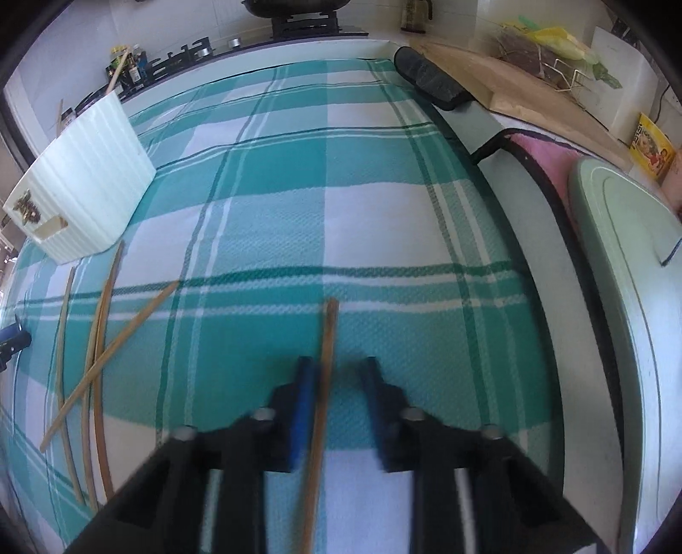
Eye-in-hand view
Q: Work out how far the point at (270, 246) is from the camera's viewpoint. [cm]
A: About 16.0cm.
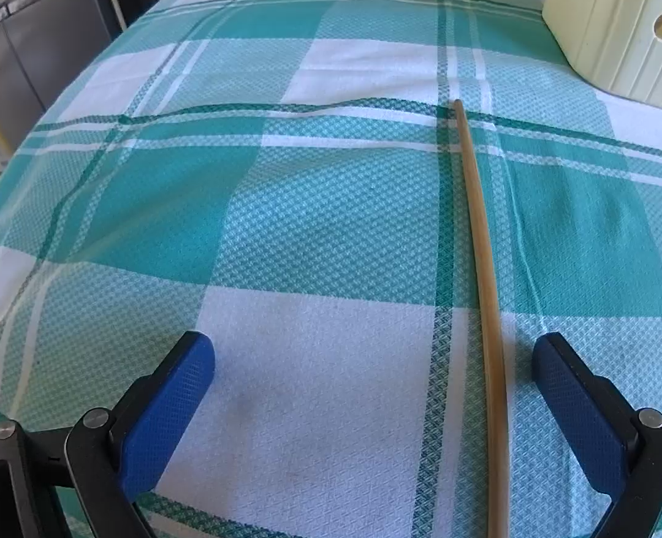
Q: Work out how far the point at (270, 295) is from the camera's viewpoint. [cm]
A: About 12.3cm.
